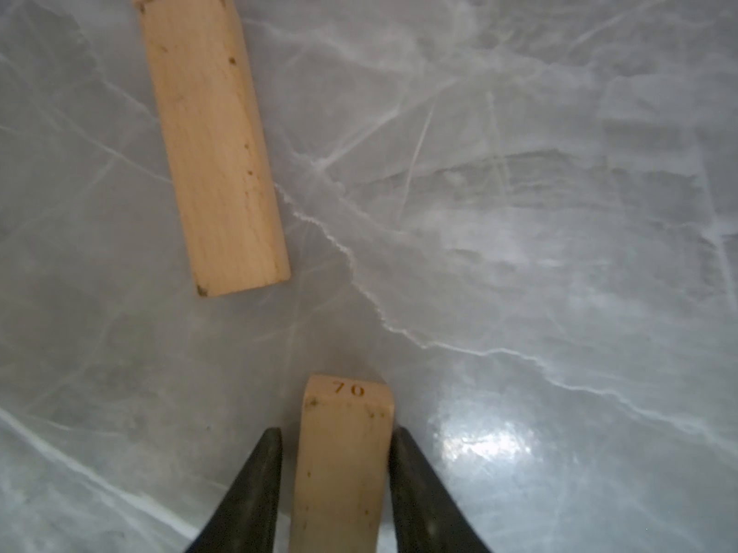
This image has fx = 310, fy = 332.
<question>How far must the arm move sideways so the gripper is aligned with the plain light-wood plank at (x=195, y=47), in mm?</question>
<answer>left: 36 mm</answer>
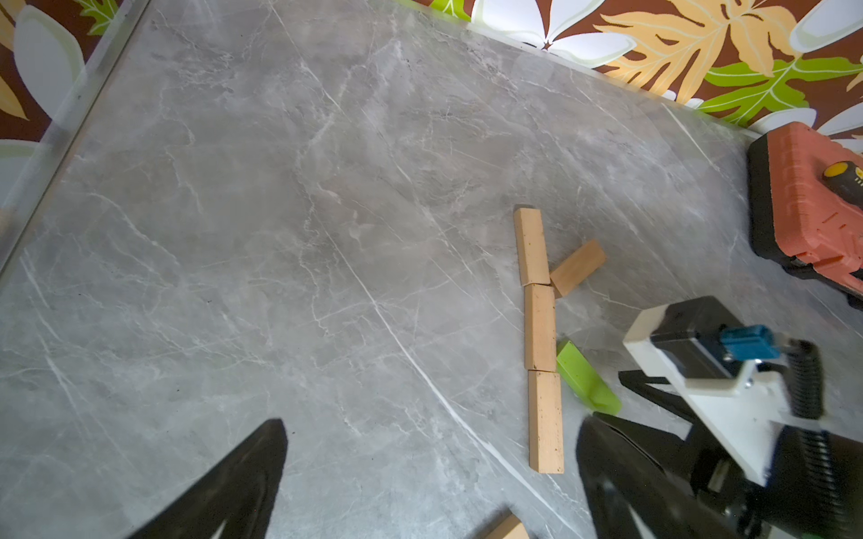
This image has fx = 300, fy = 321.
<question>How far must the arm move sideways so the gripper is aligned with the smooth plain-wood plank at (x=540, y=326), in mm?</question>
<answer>right: 105 mm</answer>
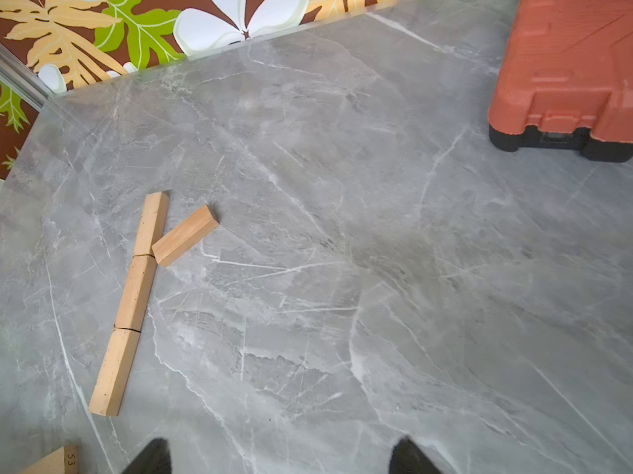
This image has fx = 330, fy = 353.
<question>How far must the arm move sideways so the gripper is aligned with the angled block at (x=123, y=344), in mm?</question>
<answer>left: 154 mm</answer>
